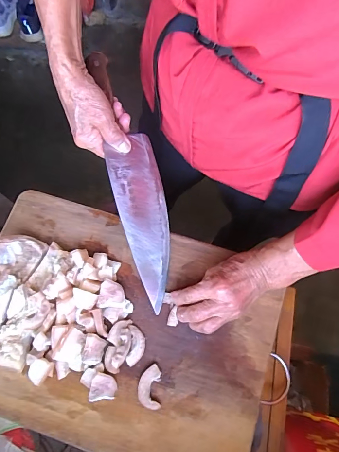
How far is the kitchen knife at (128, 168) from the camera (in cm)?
43.6
